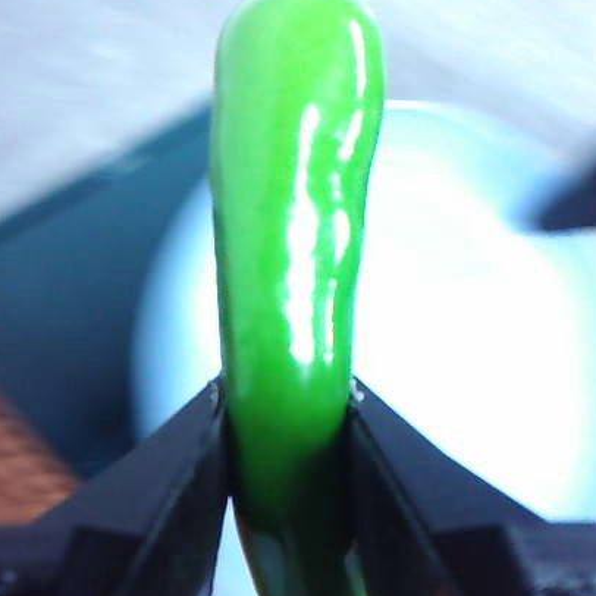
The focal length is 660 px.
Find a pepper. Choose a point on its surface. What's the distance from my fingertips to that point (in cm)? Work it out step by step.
Where the fingertips would meet: pixel (286, 396), depth ~ 13.3 cm
Pepper: pixel (300, 55), depth ~ 10.0 cm
Ahead = object depth - fingertip depth = 10.0 - 13.3 = -3.3 cm
Right of the fingertips ~ 0.2 cm
Down from the fingertips ~ -5.8 cm
Distance = sqrt(ahead**2 + right**2 + down**2) = sqrt((-3.3)**2 + 0.2**2 + (-5.8)**2) = 6.7 cm
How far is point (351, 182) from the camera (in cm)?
10.4
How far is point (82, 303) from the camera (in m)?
0.370
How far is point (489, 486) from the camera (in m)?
0.087
